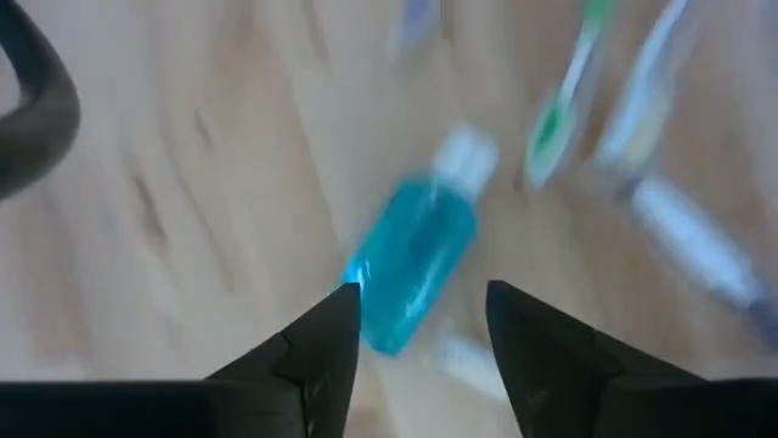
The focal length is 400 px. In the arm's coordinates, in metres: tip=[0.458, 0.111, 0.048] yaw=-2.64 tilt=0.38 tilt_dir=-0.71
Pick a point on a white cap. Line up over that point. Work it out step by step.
White cap: at (467, 161)
Going straight down, the gripper lands at: (433, 274)
Gap right in the picture: about 0.013 m
Gap up in the picture: about 0.045 m
Picture right, in the arm's axes = (cos(yaw), sin(yaw)) = (cos(-2.64), sin(-2.64)) = (-0.877, -0.481)
Picture up, in the arm's axes = (-sin(yaw), cos(yaw)) = (0.481, -0.877)
Move = gap right * picture right + gap up * picture up = 0.013 * (-0.877, -0.481) + 0.045 * (0.481, -0.877) = (0.010, -0.046) m
Goal = tip + move = (0.458, 0.111) + (0.010, -0.046) = (0.468, 0.065) m
Length of the move = sqrt(0.010^2 + (-0.046)^2) = 0.047 m
Already lined up (within 0.02 m)? 0.047 >= 0.02, so no
